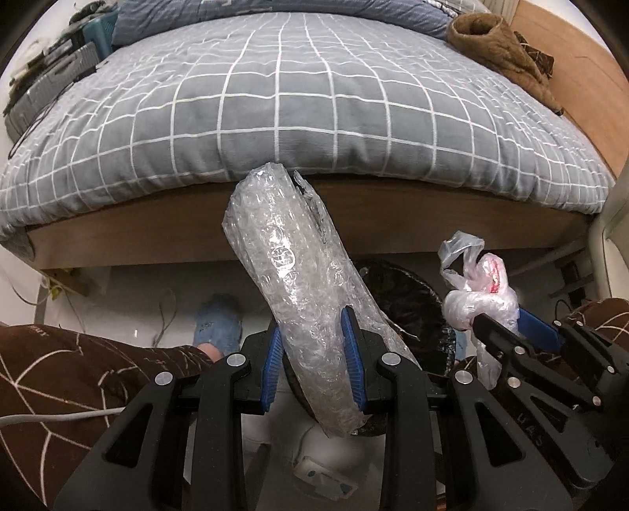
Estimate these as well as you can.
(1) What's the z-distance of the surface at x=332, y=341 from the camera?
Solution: Around 102 mm.
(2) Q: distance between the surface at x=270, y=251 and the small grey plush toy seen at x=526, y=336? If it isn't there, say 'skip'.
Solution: skip
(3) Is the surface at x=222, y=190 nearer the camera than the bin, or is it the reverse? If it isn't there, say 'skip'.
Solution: The surface at x=222, y=190.
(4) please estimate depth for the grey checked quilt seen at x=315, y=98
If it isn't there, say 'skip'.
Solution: Around 174 mm.
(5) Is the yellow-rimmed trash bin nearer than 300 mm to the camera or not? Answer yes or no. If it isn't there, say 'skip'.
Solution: skip
